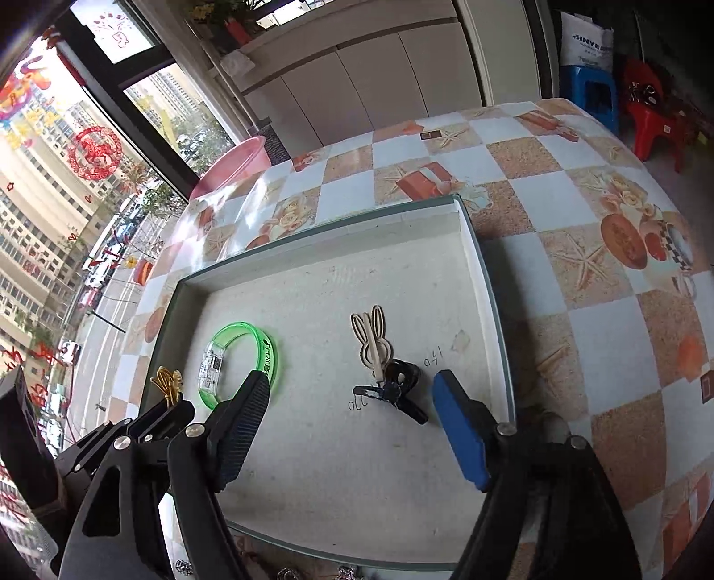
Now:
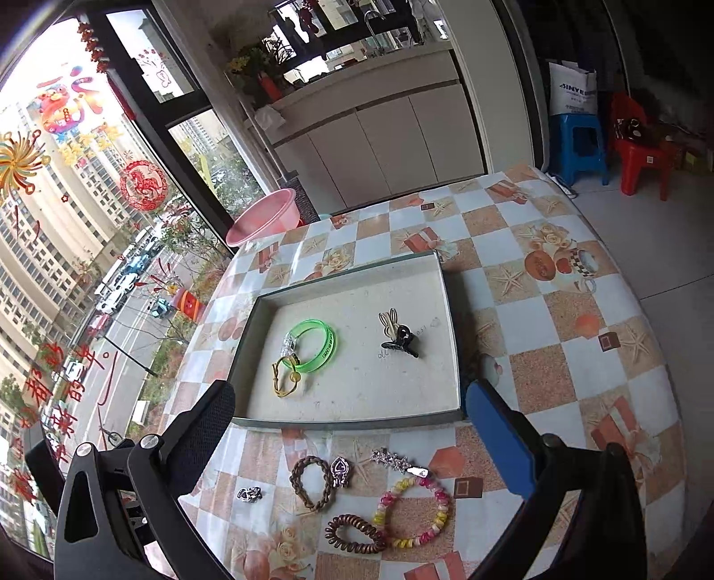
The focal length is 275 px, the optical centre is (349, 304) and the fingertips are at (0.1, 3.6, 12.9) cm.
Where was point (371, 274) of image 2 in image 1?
[341, 238]
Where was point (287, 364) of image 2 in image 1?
[205, 397]
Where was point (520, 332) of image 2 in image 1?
[607, 368]
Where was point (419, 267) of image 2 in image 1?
[425, 225]
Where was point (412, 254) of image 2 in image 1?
[410, 204]
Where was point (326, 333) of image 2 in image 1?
[259, 349]
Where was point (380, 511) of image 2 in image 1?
out of view
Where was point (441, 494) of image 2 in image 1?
out of view
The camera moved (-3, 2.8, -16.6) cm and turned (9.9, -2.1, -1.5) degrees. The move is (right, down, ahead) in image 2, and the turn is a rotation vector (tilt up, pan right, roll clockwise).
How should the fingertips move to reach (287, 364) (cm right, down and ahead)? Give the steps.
In image 1: (205, 397)
Lens distortion: too large to triangulate
Depth ≈ 34.1 cm
Right of the camera ≈ -8.0 cm
Down from the camera ≈ 7.6 cm
Offset = (right, down, depth) - fingertips = (-8.0, 7.6, 34.1) - (0.1, 3.6, 12.9) = (-8.1, 4.0, 21.2) cm
Is that point where the fingertips would close? no
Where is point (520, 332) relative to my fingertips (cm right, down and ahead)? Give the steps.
In image 1: (607, 368)
Lens distortion: too large to triangulate
Depth ≈ 25.4 cm
Right of the camera ≈ 18.4 cm
Down from the camera ≈ 3.0 cm
Offset = (right, down, depth) - fingertips = (18.4, 3.0, 25.4) - (0.1, 3.6, 12.9) = (18.3, -0.6, 12.5) cm
Is that point where the fingertips would close? no
